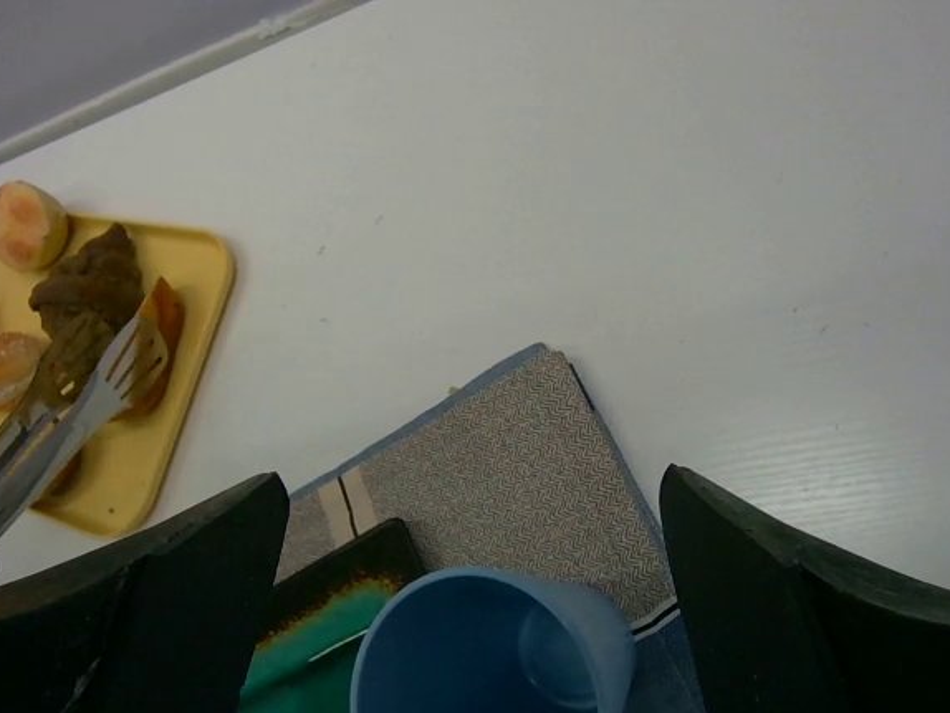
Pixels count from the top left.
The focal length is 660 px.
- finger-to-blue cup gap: 17.8cm
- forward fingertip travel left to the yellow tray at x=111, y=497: 15.1cm
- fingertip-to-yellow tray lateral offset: Left: 25.2cm
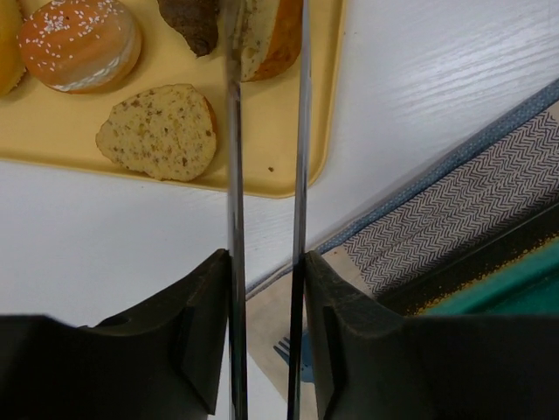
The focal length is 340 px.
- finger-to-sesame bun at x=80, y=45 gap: 17.2cm
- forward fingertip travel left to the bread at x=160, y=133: 10.3cm
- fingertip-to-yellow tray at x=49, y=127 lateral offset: Left: 17.8cm
